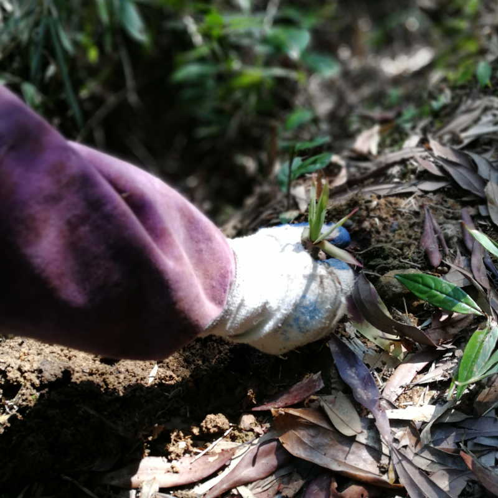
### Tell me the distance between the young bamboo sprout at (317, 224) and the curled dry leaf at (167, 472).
20.5 centimeters.

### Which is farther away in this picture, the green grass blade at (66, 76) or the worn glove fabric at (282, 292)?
The green grass blade.

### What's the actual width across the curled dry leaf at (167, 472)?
2.0 centimeters.

